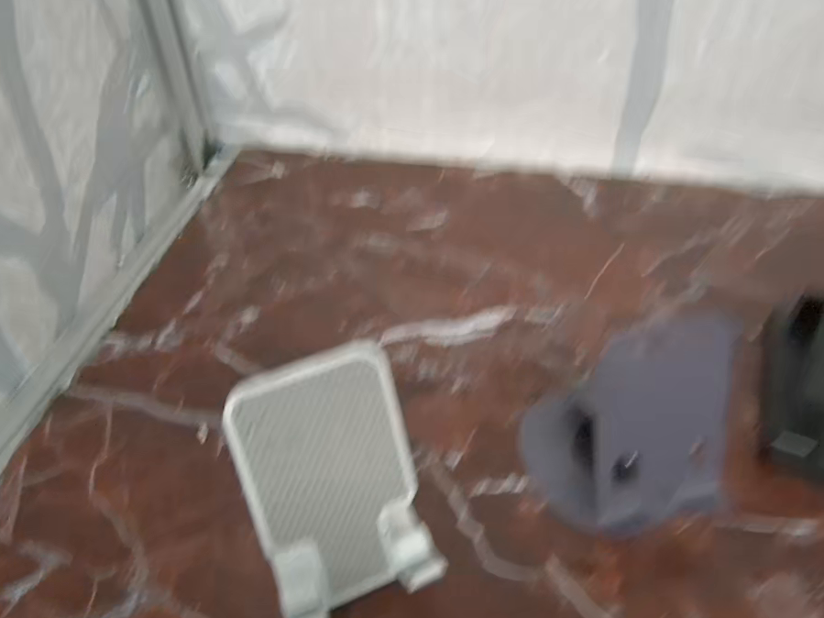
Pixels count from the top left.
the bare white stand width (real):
6.8 cm
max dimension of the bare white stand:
9.8 cm
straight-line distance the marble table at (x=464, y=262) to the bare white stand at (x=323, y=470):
22.8 cm
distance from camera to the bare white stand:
24.6 cm
